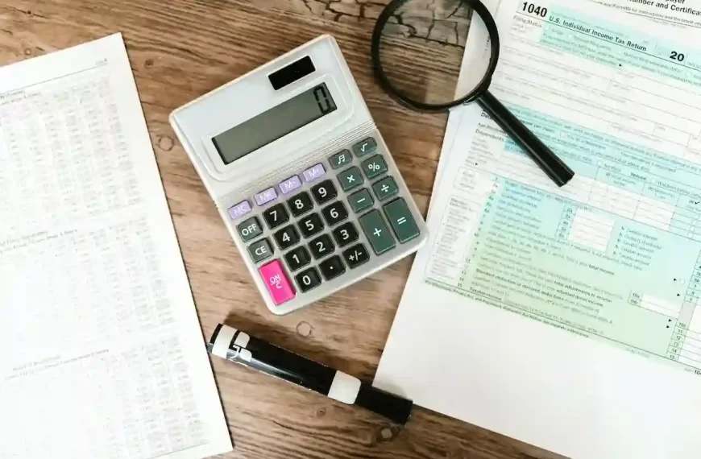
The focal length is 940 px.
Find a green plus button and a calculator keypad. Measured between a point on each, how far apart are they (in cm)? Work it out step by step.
Green plus button: pixel (377, 232), depth ≈ 48.7 cm
Calculator keypad: pixel (324, 221), depth ≈ 48.9 cm
Gap in the image plane ≈ 2.8 cm
Depth gap = 48.9 - 48.7 = 0.2 cm
Total distance = √(gap in the image plane² + depth gap²) = √(2.8² + 0.2²) = 2.8 cm
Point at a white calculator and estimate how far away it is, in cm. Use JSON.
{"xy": [300, 175], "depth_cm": 49.0}
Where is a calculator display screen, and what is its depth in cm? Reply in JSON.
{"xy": [275, 123], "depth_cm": 48.8}
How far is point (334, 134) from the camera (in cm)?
49.1
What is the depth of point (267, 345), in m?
0.500
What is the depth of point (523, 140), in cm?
50.2
